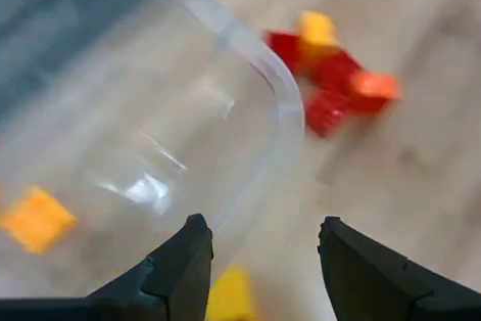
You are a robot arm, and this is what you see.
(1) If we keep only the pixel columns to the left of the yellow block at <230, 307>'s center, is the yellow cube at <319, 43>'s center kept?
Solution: no
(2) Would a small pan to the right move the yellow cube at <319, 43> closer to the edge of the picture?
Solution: no
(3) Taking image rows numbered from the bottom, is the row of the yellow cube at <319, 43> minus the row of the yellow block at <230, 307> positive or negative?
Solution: positive
